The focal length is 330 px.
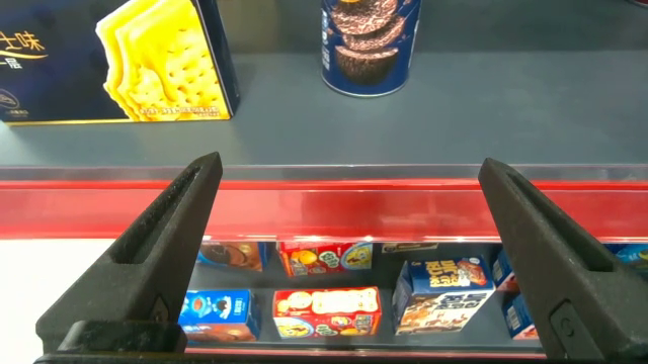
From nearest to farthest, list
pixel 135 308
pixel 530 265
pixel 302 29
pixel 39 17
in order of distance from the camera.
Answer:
pixel 135 308 < pixel 530 265 < pixel 39 17 < pixel 302 29

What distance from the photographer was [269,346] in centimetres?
49.1

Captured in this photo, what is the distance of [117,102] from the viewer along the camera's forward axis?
8.02 inches

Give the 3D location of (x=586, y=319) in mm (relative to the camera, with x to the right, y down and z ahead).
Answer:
(58, 29, 72)

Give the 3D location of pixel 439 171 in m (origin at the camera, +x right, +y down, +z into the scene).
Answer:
(0.067, -0.009, 0.190)

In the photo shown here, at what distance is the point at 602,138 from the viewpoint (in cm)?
20.1

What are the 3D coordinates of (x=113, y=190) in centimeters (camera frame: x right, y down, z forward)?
(-12.1, 0.2, 19.0)

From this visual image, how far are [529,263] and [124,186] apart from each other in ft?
0.659

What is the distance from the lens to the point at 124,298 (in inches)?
2.73

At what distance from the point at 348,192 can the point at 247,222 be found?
0.064 meters

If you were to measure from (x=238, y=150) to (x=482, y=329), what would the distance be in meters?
0.482

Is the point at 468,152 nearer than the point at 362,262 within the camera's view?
Yes

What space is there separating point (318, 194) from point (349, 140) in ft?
0.135

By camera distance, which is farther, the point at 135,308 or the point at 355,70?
the point at 355,70

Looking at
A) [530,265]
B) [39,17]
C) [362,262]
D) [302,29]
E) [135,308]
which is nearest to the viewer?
[135,308]

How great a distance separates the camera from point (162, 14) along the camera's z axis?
0.166 metres

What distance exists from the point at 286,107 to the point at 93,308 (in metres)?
0.173

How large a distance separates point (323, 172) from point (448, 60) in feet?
0.465

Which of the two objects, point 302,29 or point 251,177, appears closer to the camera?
point 251,177

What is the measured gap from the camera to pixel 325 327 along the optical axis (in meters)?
0.461

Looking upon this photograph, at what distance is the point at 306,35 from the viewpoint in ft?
0.891

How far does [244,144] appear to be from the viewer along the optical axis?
0.663 feet

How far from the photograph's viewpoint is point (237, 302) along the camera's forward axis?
45.2 centimetres
